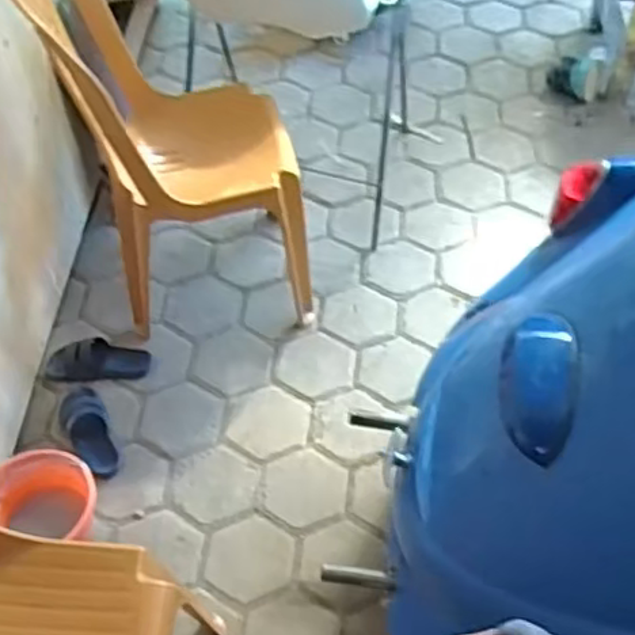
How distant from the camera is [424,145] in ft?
7.726

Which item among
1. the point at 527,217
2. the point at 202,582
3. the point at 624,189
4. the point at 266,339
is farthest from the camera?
the point at 527,217

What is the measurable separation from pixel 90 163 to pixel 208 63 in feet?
1.725

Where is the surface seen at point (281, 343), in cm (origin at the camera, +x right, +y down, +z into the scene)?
(-8.6, 7.4, 193.7)

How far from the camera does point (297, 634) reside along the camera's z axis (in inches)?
57.14

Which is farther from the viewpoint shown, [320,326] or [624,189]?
[320,326]

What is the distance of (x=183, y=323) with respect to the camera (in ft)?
6.494

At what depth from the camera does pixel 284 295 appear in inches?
79.59

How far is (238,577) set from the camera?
1568 millimetres

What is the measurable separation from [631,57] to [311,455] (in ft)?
5.060

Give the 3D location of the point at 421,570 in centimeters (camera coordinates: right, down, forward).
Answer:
(17.4, 42.2, 123.9)

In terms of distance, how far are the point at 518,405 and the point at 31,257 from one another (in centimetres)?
122.4

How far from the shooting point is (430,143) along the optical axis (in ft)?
7.751

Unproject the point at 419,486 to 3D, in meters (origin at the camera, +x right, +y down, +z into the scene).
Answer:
(0.172, 0.284, 1.262)

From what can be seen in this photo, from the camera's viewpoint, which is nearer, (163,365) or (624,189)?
(624,189)

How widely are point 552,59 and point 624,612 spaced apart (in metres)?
2.026

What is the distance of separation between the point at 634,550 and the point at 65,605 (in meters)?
0.830

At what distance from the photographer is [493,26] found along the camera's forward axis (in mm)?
2713

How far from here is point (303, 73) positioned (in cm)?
258.4

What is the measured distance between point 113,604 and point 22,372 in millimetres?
775

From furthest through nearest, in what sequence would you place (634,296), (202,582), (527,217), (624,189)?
(527,217)
(202,582)
(624,189)
(634,296)

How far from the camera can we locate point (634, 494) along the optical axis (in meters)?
1.003

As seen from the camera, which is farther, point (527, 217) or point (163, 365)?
point (527, 217)
